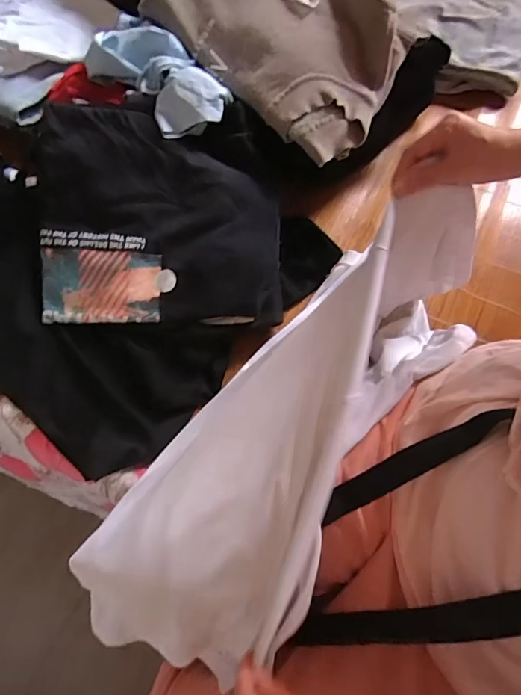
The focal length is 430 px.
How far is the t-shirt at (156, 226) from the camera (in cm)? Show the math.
Edge pixels: (38, 212), (278, 212)
Physical span ≈ 29.3 cm
Span in pixels = 278 − 38 = 240 px
Depth = focal length × physical span / span in pixels = 430 × 29.3 / 240 = 52.5 cm
